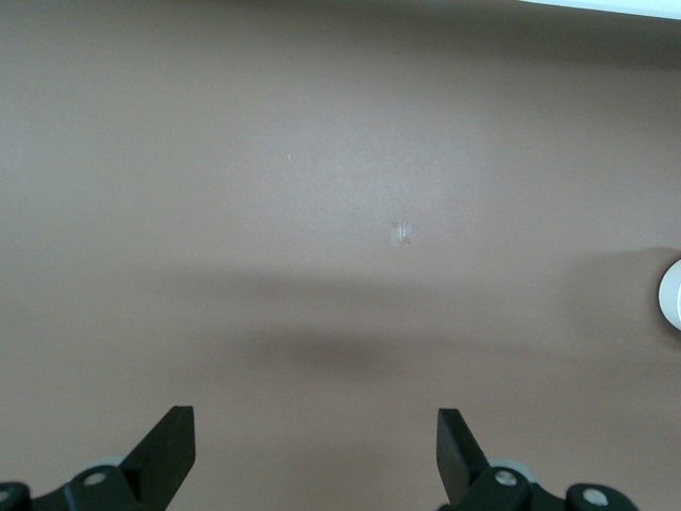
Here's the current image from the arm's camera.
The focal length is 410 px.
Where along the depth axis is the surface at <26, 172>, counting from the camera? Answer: 48.8 cm
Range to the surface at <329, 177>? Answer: 49.0 cm
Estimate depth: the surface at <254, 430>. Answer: 52.1 cm
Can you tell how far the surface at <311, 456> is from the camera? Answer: 52.5 cm
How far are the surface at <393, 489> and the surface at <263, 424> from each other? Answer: 18.8 cm
